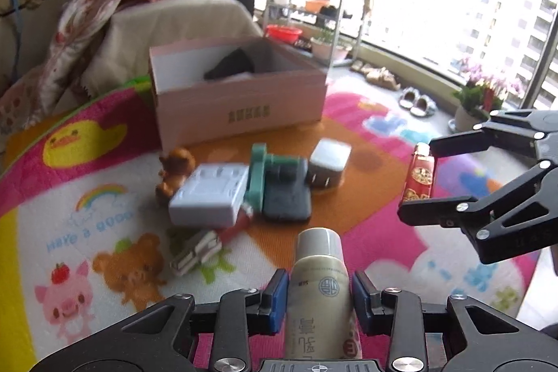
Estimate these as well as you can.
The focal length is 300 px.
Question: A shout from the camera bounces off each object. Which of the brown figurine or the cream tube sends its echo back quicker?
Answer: the cream tube

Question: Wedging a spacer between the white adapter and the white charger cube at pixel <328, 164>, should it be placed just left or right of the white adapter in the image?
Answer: right

